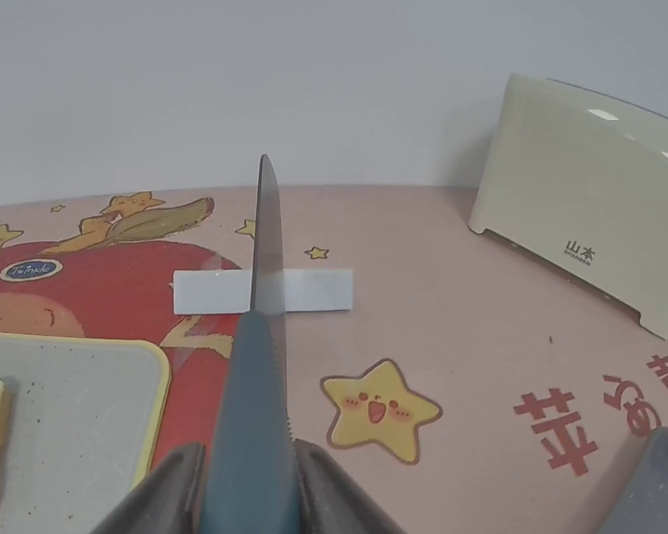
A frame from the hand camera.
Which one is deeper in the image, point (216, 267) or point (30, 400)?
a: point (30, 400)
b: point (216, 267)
b

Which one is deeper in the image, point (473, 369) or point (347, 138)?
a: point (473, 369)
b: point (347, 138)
b

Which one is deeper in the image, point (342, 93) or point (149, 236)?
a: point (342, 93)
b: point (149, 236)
a

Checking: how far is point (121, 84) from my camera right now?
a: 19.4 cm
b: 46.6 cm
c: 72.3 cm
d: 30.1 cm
d

